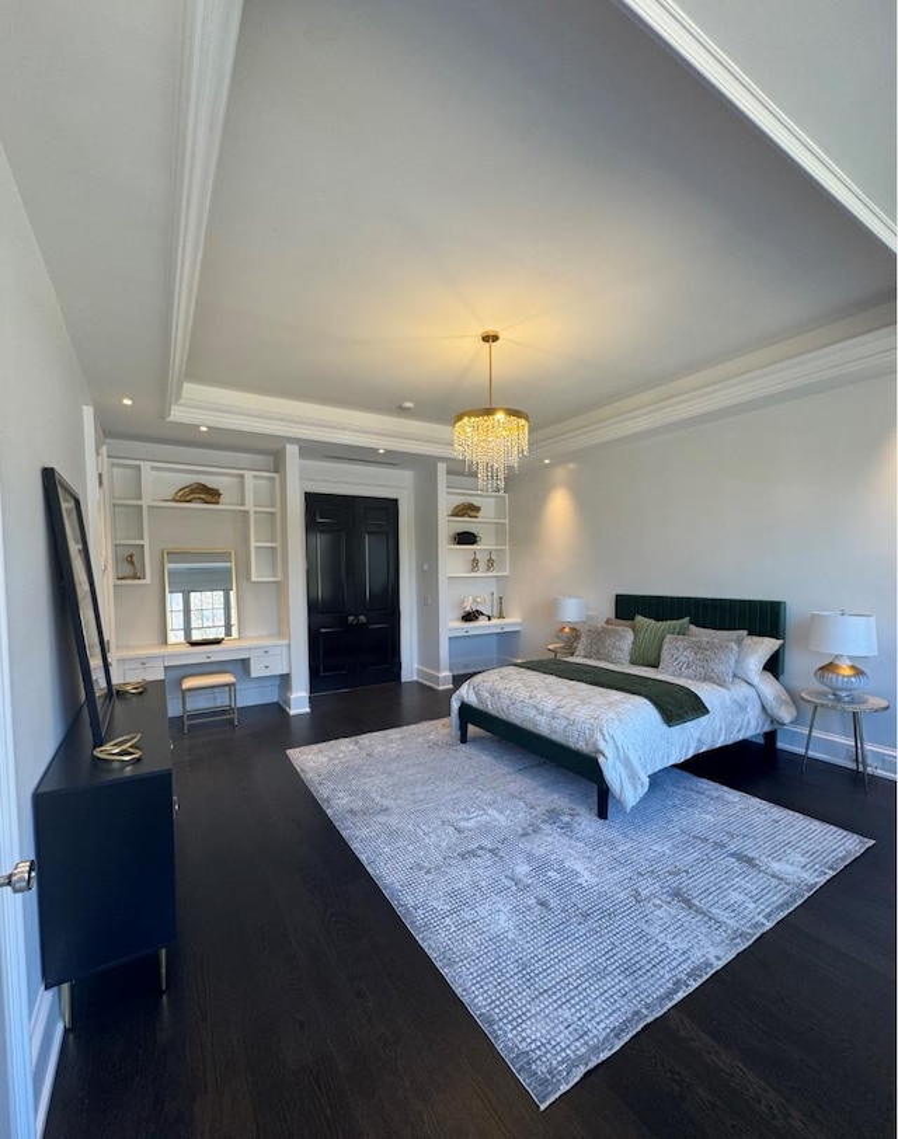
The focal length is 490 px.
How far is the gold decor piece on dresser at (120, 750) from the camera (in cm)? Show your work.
Opposite edges: (93, 755), (141, 746)
Real span ≈ 17.8 cm
Span in the image = √((141 − 93)² + (755 − 746)²) = 49 px
Distance from the camera = focal length × real span / span in the image = 490 × 17.8 / 49 = 178.0 cm
